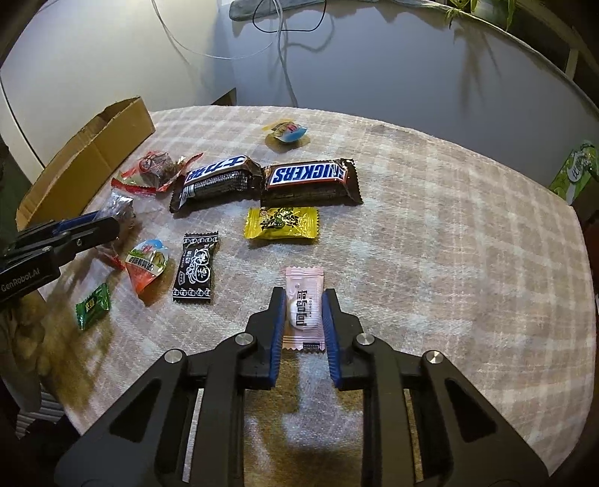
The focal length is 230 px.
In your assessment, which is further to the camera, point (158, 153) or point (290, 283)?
point (158, 153)

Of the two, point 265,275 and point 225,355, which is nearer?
point 225,355

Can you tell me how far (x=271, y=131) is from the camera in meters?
0.196

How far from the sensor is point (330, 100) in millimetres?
593

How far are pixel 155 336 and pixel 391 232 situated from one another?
6.83 inches

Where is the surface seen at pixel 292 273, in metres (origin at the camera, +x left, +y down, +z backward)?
(0.005, 0.022, -0.136)

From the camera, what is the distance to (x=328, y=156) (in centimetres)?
19.7

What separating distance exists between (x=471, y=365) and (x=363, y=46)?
2.128 ft

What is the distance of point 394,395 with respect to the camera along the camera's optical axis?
1.92 inches

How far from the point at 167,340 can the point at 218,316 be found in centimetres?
4.0

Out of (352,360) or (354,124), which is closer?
(352,360)

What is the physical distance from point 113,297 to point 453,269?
251 millimetres

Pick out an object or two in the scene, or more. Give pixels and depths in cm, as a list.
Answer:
- yellow candy [282, 222]: 15.1 cm
- pink wrapped candy [304, 311]: 12.1 cm
- table [468, 243]: 13.8 cm

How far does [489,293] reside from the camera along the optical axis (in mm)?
116

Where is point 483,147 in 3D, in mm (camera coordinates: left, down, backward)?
(-533, -259, -478)

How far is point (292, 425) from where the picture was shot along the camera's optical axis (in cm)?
8.9

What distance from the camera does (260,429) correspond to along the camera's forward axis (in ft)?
0.288

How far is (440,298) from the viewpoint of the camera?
4.74 inches
